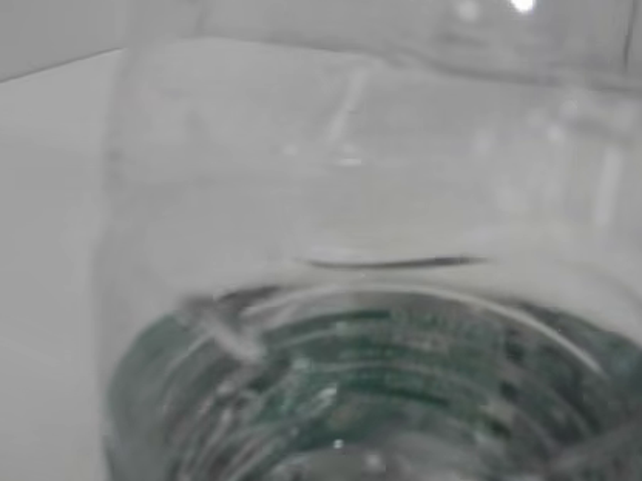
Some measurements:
<question>Find the depth of the spot at (74, 82).</question>
<answer>19.5 in.</answer>
<question>How much depth separates the spot at (16, 410) from the spot at (79, 134)?</question>
<answer>8.2 in.</answer>
<question>What distance is the spot at (57, 162) from the camera at?</question>
<answer>14.4 in.</answer>
<question>Between the spot at (56, 144) and the spot at (76, 119), what's the distance?</question>
<answer>1.7 in.</answer>
<question>does the spot at (76, 119) sit further than 7.7 in away from the lens</question>
<answer>Yes.</answer>
<question>How far is the spot at (57, 162) away from the spot at (13, 156)?</question>
<answer>0.9 in.</answer>
<question>What depth does the camera see the spot at (13, 156) at?</question>
<answer>14.5 in.</answer>
<question>Kindly provide the distance between the spot at (79, 134) and the spot at (74, 82).</question>
<answer>4.1 in.</answer>
